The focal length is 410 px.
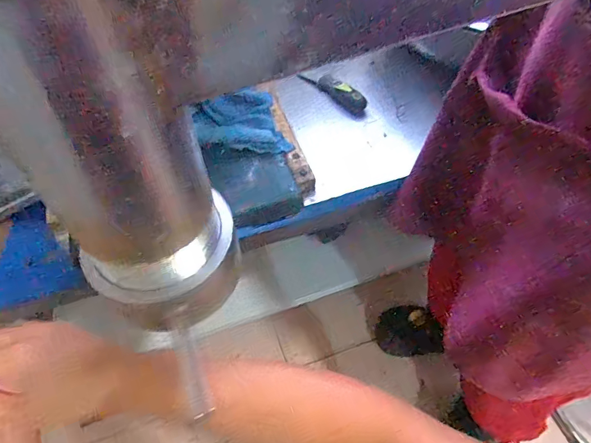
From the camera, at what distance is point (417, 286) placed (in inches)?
35.33

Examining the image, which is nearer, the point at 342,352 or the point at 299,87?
the point at 299,87

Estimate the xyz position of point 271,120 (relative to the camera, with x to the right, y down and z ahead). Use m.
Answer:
(-0.034, -0.140, 0.570)

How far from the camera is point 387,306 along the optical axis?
93.3 cm

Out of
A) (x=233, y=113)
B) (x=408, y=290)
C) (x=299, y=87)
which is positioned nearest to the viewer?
(x=233, y=113)

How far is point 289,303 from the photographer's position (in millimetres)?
980

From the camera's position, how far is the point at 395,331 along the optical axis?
0.928 m

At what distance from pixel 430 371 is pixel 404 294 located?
0.170 metres

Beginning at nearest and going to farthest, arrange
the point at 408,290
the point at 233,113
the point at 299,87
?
1. the point at 233,113
2. the point at 299,87
3. the point at 408,290

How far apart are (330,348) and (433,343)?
0.767 ft

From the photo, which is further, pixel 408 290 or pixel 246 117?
pixel 408 290

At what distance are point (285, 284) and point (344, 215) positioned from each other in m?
0.217

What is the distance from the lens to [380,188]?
2.912ft

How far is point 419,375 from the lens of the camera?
2.964ft

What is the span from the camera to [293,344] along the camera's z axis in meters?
0.972

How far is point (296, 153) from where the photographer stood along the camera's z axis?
597 millimetres

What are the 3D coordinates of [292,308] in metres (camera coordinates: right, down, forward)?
(-0.006, 0.209, 0.982)

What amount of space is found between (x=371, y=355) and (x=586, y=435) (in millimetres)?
452

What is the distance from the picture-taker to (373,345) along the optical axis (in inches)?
37.38

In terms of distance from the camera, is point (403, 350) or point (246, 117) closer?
point (246, 117)

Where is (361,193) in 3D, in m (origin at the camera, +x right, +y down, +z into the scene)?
(0.145, -0.061, 0.901)

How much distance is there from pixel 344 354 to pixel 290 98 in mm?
591

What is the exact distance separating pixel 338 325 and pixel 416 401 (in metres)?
0.232
